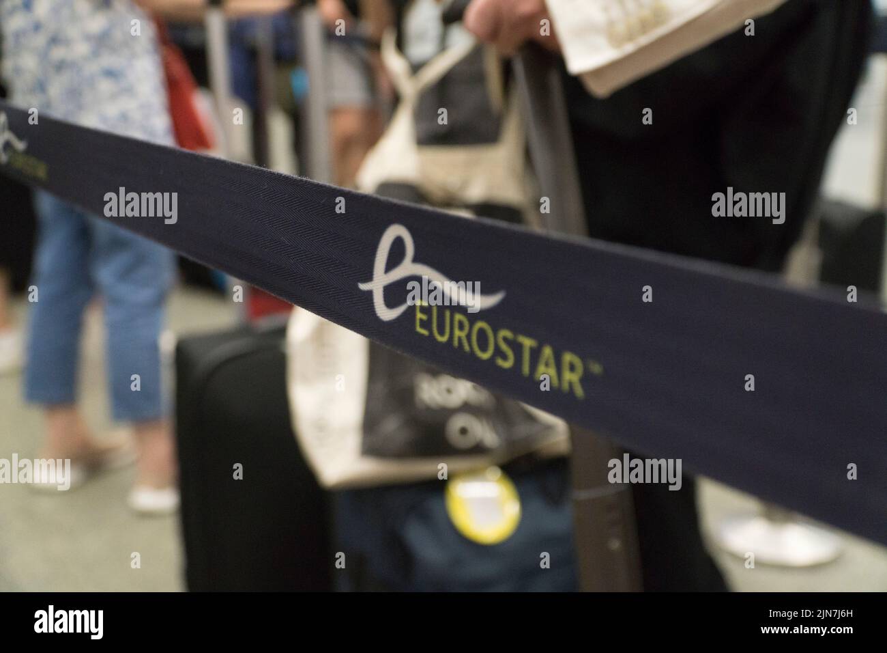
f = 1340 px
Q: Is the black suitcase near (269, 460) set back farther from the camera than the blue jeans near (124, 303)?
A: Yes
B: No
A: B
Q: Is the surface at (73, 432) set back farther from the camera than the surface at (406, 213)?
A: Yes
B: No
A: A
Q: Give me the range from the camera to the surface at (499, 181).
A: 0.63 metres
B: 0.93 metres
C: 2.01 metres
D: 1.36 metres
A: C
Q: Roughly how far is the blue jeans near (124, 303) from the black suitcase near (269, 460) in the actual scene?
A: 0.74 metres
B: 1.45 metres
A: A
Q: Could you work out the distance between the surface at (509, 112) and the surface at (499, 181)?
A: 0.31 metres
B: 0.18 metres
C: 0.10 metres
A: C
